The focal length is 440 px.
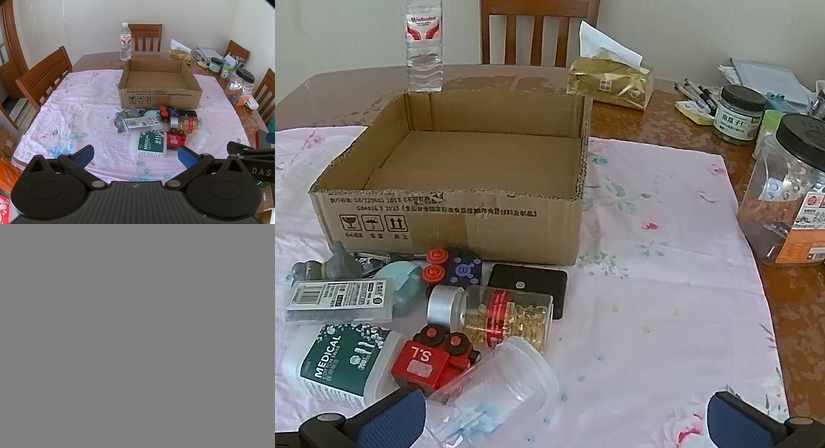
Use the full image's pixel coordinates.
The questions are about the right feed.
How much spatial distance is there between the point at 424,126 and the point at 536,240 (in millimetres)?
301

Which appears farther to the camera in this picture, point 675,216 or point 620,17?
point 620,17

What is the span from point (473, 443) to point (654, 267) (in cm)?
23.5

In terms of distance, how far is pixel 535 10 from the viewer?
129.1cm

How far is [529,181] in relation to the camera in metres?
0.492

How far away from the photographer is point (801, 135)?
1.181 feet

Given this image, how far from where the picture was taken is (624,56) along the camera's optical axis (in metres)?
0.640

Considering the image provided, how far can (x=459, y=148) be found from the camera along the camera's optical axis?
0.550 meters

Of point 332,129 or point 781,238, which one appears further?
point 332,129

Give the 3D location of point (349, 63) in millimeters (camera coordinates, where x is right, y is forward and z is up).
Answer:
(-752, 1463, 628)

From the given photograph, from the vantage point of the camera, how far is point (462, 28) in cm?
139.1

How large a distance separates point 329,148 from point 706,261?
52.0cm

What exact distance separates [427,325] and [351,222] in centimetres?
13.9

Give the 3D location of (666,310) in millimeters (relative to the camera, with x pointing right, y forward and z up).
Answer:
(102, 369, -74)

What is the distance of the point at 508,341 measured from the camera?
0.280 metres

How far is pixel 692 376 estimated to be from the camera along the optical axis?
1.037ft

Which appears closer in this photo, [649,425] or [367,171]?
[649,425]
